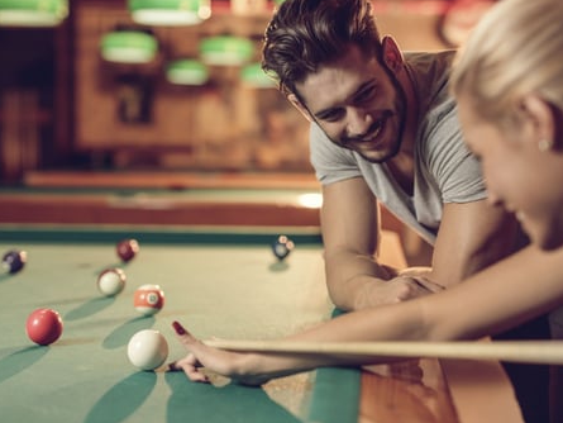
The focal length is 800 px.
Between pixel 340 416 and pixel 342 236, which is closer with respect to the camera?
pixel 340 416

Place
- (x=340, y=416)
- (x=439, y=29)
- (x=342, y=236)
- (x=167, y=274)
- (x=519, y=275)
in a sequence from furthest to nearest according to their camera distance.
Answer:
(x=439, y=29), (x=167, y=274), (x=342, y=236), (x=519, y=275), (x=340, y=416)

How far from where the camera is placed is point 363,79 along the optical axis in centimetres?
179

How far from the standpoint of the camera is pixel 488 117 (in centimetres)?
108

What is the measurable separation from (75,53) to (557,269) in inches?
382

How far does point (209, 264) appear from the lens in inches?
106

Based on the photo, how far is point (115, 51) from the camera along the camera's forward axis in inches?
258

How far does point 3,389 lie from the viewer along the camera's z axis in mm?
1300

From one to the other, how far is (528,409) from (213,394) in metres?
1.39

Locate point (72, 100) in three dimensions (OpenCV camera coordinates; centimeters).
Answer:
(-273, -145, 1043)

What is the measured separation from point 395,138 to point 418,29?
8.04 meters

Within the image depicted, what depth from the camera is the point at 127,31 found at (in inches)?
264

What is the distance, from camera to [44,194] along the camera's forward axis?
507cm

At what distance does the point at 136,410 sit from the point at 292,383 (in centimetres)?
27

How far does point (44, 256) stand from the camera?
2864 mm

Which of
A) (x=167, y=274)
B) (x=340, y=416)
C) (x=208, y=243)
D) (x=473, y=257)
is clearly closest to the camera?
(x=340, y=416)

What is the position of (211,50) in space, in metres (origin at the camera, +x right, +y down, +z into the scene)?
(-0.57, -1.32, 6.53)

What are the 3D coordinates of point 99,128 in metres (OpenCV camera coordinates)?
(-2.34, -1.07, 10.26)

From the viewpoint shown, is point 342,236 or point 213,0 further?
point 213,0

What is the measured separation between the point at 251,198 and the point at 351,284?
2863 millimetres

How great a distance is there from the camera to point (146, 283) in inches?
92.6

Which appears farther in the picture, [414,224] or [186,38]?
[186,38]

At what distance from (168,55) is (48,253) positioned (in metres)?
7.55
